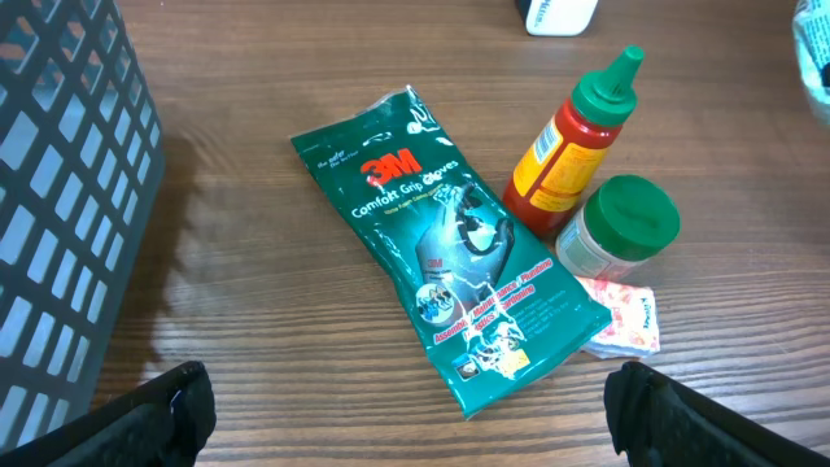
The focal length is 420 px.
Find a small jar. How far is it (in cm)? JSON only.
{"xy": [624, 226], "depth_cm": 30.8}
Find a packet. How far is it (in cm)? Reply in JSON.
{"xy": [502, 311], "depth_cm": 32.2}
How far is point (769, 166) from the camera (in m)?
0.48
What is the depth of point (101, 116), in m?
0.26
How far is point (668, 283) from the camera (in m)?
0.39
